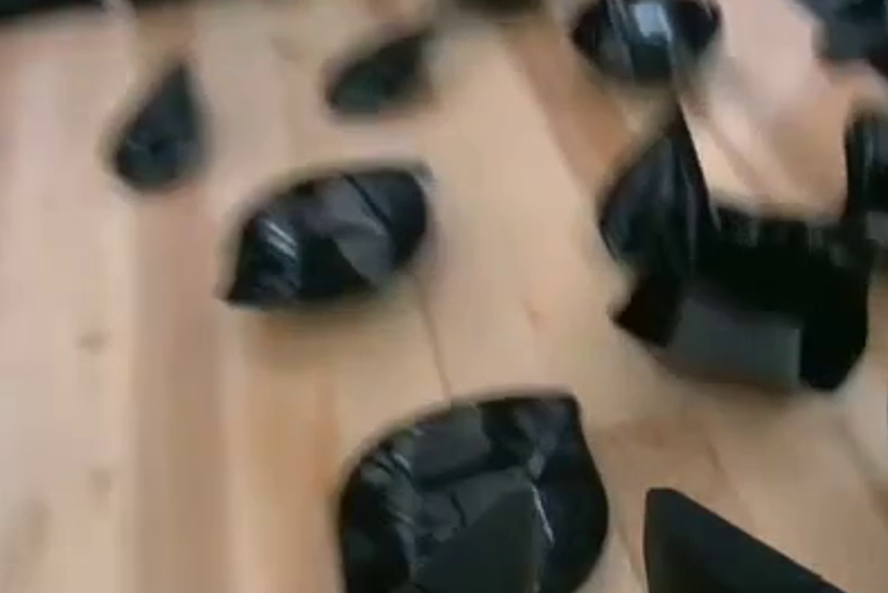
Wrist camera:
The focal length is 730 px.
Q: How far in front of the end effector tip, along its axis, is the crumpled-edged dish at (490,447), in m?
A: 0.129 m.
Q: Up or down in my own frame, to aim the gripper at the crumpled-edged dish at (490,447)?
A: Down.
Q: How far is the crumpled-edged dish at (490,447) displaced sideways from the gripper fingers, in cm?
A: 2.3 cm left.
